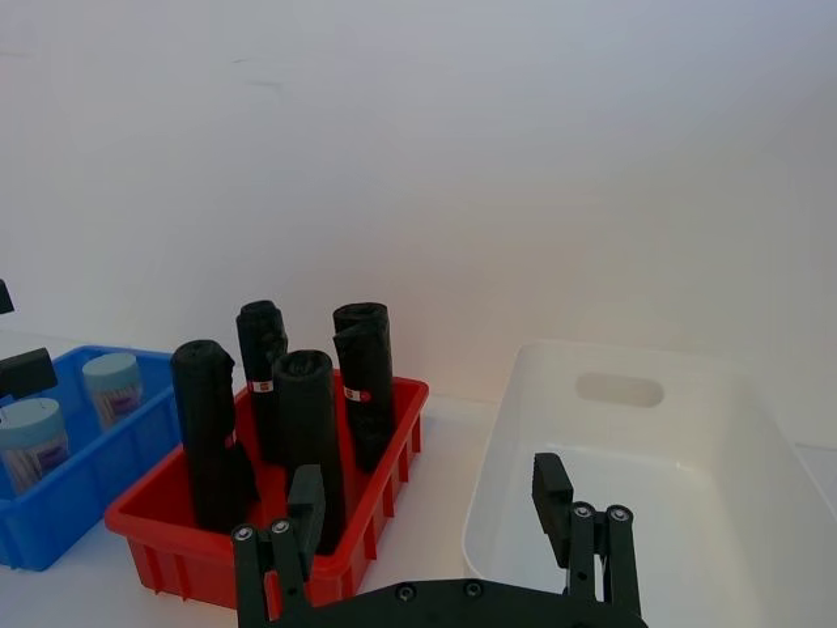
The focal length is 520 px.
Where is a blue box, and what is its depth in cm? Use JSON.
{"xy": [42, 522], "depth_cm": 38.1}
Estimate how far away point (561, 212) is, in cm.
50.8
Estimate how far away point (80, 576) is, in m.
0.39
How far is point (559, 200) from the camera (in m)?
0.51
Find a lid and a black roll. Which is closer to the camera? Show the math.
Lid: pixel (114, 372), depth ~ 51.1 cm
Black roll: pixel (304, 373), depth ~ 34.7 cm
Comparison: 34.7 < 51.1
Closer: black roll
